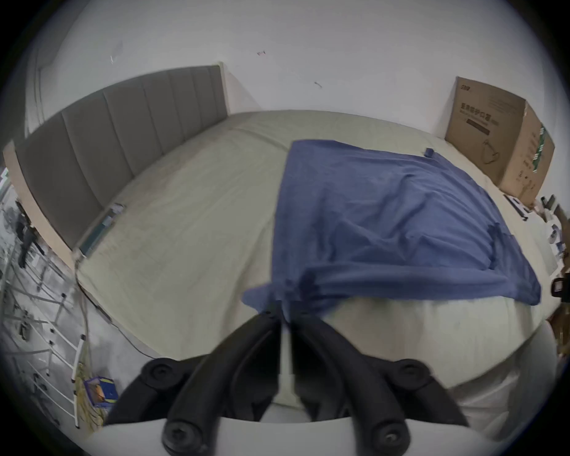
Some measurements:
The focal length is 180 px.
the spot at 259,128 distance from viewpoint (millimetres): 617
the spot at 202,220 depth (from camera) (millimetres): 263
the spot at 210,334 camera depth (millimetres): 144
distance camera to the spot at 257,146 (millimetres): 467
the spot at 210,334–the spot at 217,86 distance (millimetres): 1159
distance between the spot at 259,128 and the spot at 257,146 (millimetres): 220
